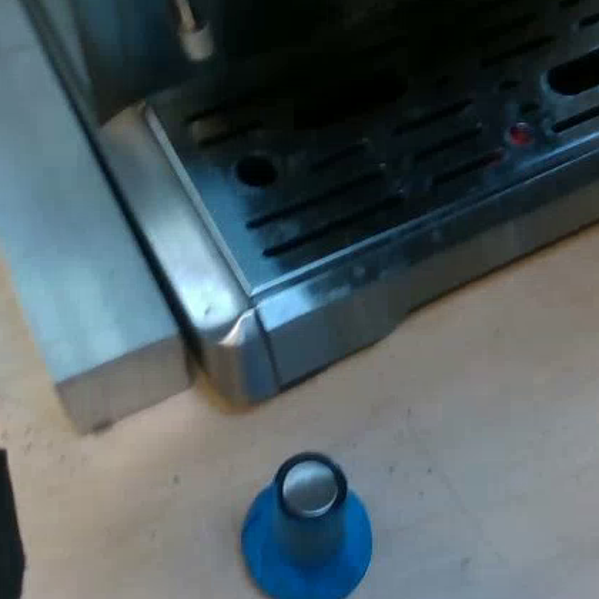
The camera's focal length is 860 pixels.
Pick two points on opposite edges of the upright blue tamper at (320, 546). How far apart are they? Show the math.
True size ≈ 5.0 cm
Opposite edges: (258, 494), (361, 580)
Size in the image = √((361 - 258)² + (580 - 494)²) = 134 px
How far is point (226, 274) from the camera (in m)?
0.34
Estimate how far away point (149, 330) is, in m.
0.33
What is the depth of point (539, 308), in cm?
39.8
